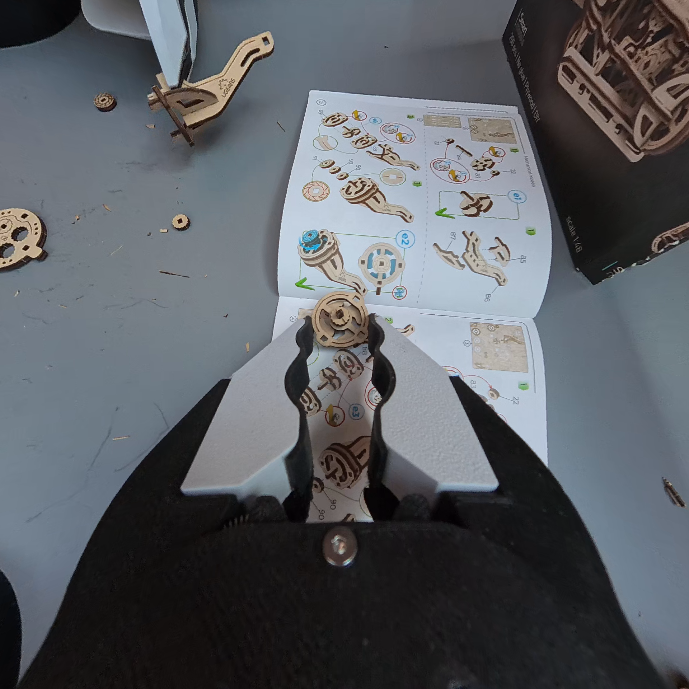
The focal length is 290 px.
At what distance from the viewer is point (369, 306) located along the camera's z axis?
159 millimetres

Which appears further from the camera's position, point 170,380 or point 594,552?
point 170,380

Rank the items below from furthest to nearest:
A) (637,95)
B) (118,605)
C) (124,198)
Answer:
1. (124,198)
2. (637,95)
3. (118,605)

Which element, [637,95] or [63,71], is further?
[63,71]

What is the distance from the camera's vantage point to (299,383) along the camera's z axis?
105 millimetres

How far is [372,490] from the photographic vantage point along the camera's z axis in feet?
0.45

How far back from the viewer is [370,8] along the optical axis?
221 mm

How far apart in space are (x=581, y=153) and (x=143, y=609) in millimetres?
238

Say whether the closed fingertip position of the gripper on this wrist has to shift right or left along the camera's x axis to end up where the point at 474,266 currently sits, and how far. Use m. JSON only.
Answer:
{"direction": "right", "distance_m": 0.070}

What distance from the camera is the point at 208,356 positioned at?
155 mm

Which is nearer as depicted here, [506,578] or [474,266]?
[506,578]

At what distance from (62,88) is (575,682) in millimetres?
353

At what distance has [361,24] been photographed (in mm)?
216

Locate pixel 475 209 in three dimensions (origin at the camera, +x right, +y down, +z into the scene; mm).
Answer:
(71, -73, 158)

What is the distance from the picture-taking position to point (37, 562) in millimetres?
130

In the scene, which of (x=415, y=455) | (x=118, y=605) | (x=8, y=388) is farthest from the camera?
(x=8, y=388)

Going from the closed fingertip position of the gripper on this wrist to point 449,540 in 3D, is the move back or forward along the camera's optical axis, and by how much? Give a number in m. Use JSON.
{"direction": "back", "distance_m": 0.102}

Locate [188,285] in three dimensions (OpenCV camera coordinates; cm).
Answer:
(-8.9, -3.4, 16.5)

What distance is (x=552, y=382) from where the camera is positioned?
0.15m

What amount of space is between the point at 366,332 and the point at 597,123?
15.4cm

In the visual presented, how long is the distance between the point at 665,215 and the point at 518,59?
160 millimetres

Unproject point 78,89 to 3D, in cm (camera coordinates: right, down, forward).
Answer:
(-18.3, -17.6, 19.9)

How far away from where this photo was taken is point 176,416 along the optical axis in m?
0.15

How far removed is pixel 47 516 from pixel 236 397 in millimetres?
133

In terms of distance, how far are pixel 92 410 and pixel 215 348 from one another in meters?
0.07

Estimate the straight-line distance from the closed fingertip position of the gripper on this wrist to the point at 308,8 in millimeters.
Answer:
254

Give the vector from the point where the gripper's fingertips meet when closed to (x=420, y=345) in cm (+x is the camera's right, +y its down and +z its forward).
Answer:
(4.1, 1.4, -0.3)
